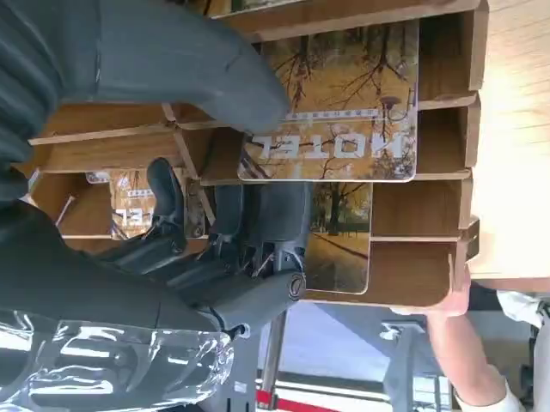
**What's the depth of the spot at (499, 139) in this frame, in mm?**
Looks like 245 mm.

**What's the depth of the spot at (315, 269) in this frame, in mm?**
Looks like 157 mm.

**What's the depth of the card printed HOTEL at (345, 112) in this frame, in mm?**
Looks like 127 mm.

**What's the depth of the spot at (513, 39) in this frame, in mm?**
Looks like 185 mm.

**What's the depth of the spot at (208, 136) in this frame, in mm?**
Looks like 154 mm.

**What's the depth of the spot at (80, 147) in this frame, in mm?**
Looks like 181 mm.

